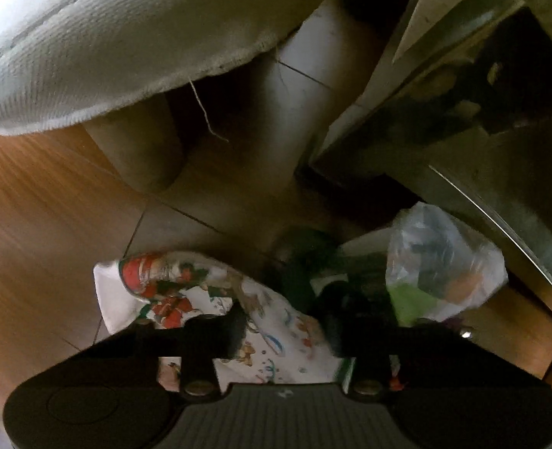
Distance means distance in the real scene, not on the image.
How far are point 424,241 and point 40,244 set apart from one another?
0.926ft

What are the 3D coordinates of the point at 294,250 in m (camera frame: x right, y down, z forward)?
(0.014, 0.019, 0.216)

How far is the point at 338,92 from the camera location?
224mm

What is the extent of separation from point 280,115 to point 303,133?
0.93 inches

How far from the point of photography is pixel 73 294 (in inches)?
7.46

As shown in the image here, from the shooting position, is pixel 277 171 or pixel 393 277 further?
pixel 277 171

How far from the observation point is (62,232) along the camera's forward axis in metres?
0.189

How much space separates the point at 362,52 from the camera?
229 mm

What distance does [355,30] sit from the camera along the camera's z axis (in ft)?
0.752

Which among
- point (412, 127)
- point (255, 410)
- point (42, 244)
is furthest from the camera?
point (42, 244)

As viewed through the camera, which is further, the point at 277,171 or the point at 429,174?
the point at 277,171

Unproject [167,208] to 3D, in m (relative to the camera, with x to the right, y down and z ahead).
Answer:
(-0.080, -0.012, 0.203)

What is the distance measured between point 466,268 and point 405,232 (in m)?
0.039

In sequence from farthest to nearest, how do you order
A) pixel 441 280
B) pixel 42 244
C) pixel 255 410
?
pixel 42 244 → pixel 441 280 → pixel 255 410

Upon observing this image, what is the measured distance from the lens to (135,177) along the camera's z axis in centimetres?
18.0

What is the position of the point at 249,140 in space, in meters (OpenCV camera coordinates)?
(-0.020, -0.064, 0.212)

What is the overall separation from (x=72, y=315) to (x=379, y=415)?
24.3 cm

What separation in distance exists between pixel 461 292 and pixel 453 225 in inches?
1.38

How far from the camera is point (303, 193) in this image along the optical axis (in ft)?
0.714

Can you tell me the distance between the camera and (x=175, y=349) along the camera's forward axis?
3.20 inches

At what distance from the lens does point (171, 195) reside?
8.01 inches

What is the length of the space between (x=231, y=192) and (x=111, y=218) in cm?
9.7

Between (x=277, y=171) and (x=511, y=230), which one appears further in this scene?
(x=277, y=171)
